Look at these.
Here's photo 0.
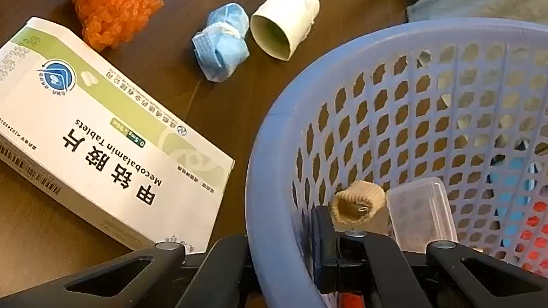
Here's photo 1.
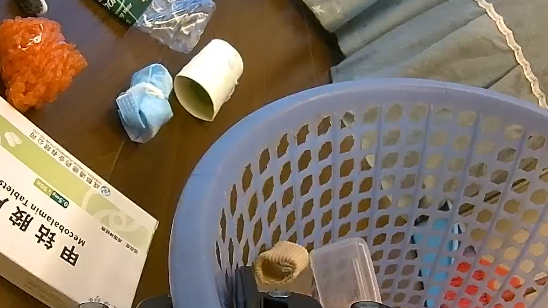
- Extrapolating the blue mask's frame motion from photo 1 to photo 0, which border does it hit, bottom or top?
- top
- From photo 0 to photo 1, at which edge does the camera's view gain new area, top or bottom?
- top
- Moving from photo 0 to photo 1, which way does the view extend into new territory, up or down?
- up
